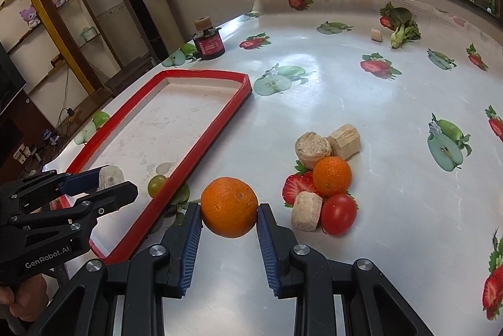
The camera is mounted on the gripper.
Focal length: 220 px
Prompt: To pan the camera from the tomato seen at 337,215 toward the orange seen at 228,202, which way should it not turn, left or right?
Response: Right

Prompt: Panning a tight window horizontally from the tomato seen at 337,215 toward the orange seen at 228,202: is that a pan to the left or right?
Response: Left

